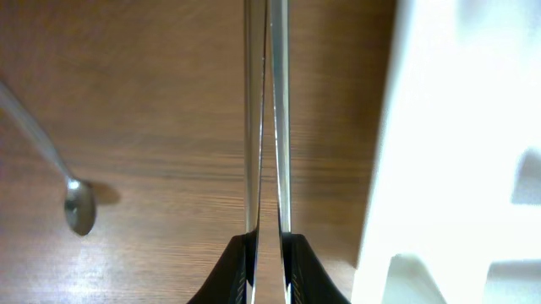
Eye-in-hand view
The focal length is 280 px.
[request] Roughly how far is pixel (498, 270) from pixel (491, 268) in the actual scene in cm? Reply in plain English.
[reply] My estimate is 0.8 cm.
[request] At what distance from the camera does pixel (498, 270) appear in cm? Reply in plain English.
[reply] 25.9 cm or so.
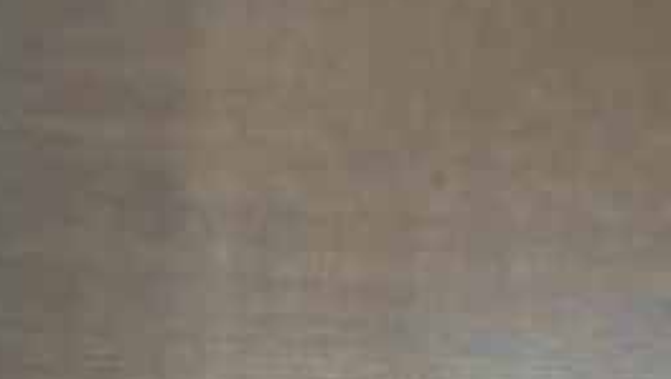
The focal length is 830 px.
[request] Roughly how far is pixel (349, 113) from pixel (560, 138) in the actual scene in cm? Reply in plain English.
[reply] My estimate is 7.6 cm.
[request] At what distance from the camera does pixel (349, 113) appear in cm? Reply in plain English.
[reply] 29.2 cm or so.
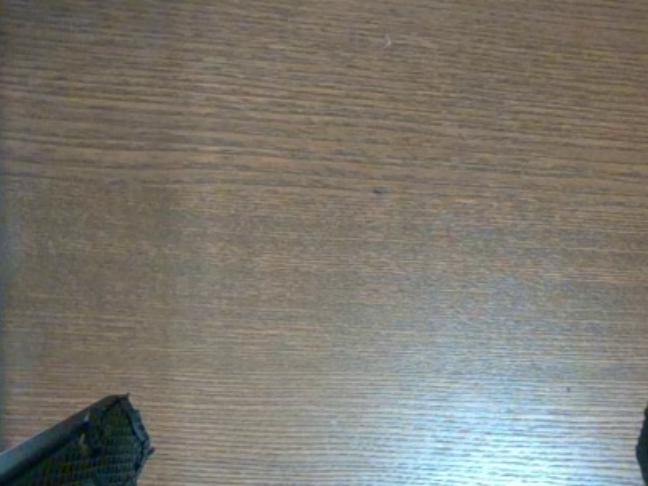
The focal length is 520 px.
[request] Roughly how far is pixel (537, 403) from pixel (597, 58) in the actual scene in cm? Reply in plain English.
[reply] My estimate is 16.6 cm.
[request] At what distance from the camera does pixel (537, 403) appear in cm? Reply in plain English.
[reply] 24.5 cm or so.
